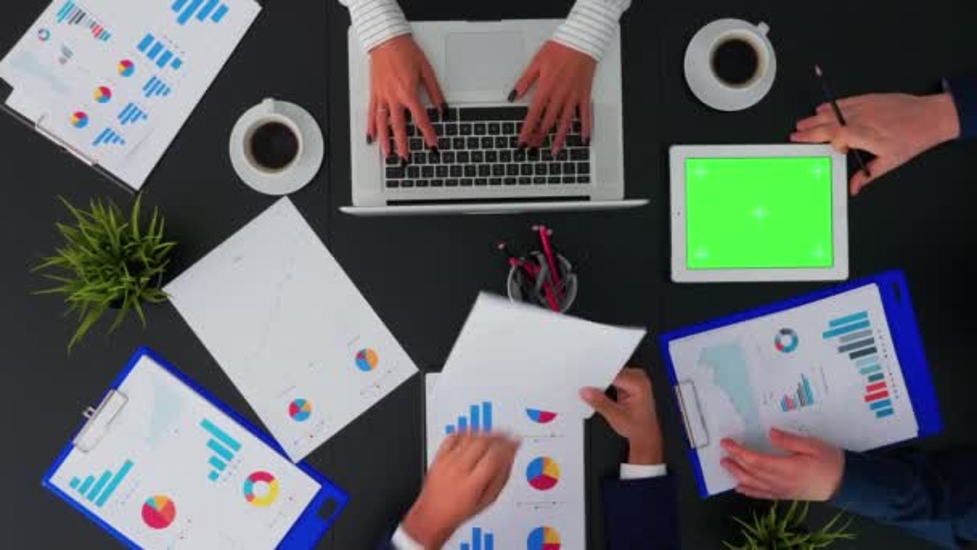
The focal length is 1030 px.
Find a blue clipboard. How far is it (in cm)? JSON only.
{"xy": [900, 344], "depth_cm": 142.5}
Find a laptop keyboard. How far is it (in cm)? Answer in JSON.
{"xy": [486, 153], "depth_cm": 138.7}
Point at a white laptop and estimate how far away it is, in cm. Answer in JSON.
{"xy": [487, 132], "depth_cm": 138.9}
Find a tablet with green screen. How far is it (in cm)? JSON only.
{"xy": [759, 213], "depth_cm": 141.1}
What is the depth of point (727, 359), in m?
1.43
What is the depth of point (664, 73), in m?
1.43
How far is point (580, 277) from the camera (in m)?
1.43
